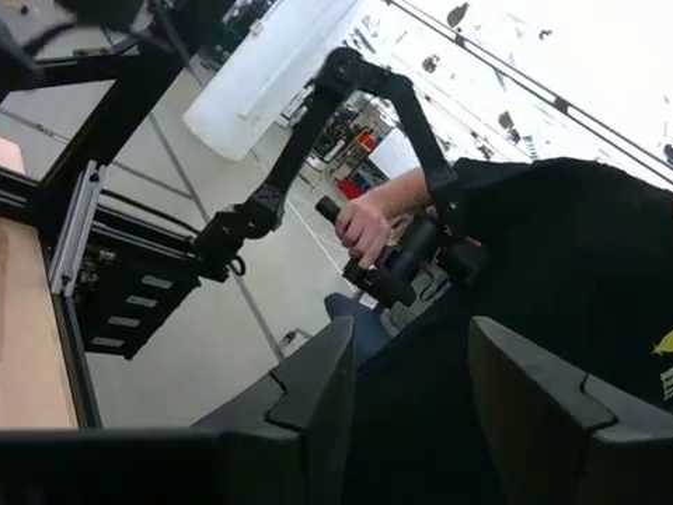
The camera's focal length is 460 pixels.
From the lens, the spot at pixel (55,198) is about 54.2 cm away.
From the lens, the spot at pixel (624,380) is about 47.6 cm away.
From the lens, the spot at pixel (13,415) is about 36.4 cm away.
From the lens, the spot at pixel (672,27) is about 295.6 cm away.
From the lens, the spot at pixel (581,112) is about 348.7 cm away.
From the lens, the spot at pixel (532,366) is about 7.5 cm away.
